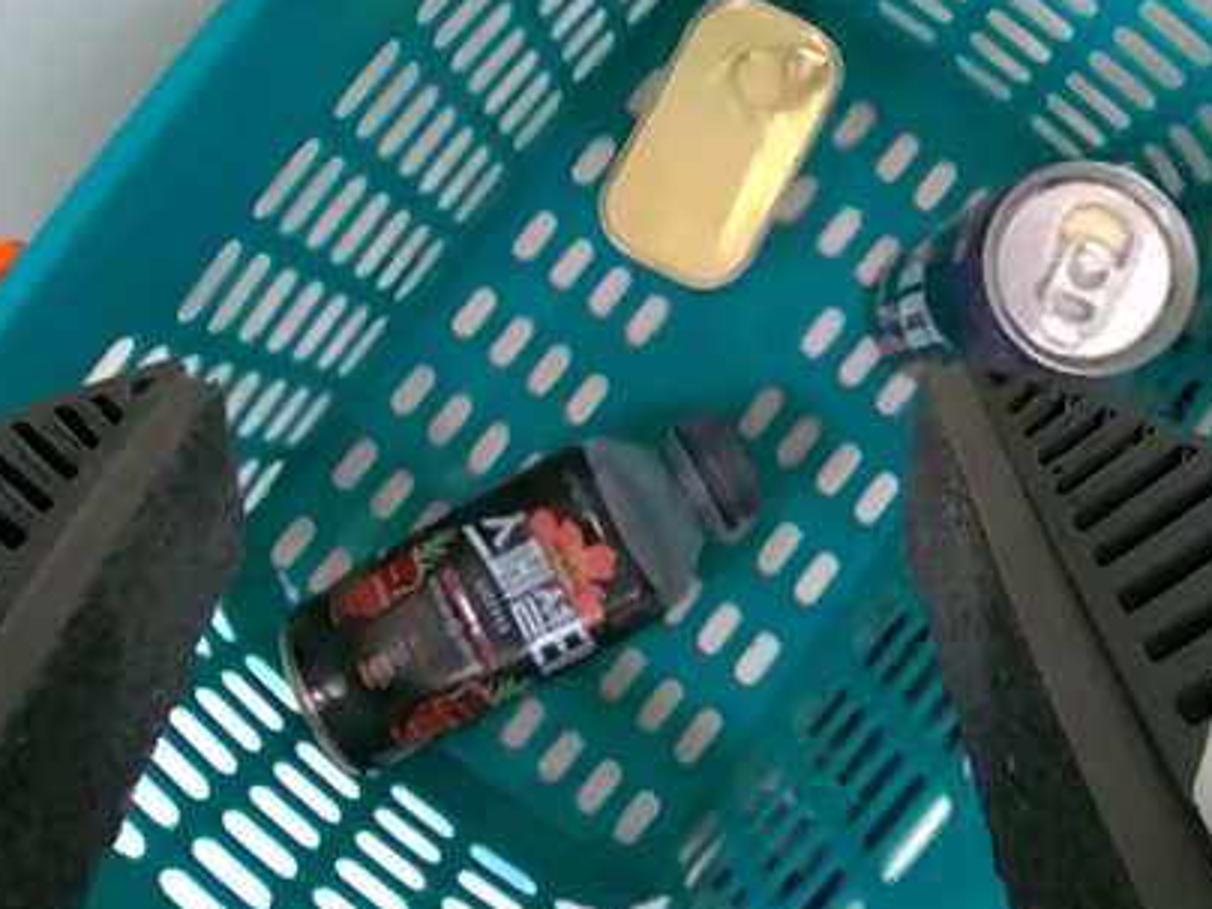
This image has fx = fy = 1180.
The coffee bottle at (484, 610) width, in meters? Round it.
0.06m.
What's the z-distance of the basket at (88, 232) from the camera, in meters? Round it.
0.25m.
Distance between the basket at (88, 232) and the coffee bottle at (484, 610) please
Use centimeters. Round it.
18cm.
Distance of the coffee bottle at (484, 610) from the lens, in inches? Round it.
15in.
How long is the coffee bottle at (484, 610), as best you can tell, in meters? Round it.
0.16m.
